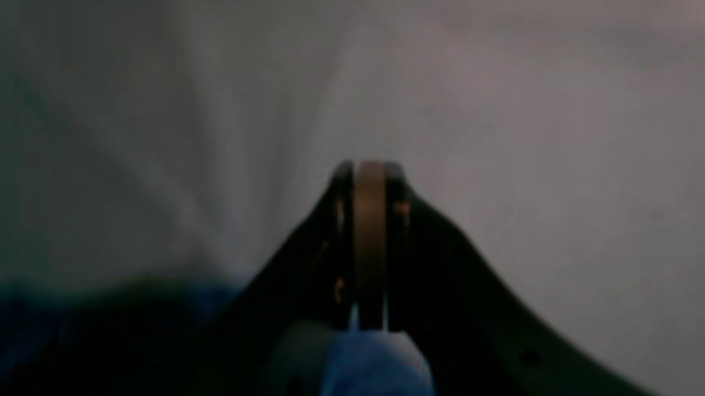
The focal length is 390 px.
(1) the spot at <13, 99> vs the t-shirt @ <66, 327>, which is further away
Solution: the spot at <13, 99>
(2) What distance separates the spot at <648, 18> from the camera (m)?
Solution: 0.214 metres
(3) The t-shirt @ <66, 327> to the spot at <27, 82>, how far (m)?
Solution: 0.133 metres
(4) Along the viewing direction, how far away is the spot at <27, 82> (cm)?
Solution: 22.3 centimetres
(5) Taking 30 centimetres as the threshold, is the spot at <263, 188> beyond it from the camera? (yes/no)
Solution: no
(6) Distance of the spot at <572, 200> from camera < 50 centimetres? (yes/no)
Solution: yes
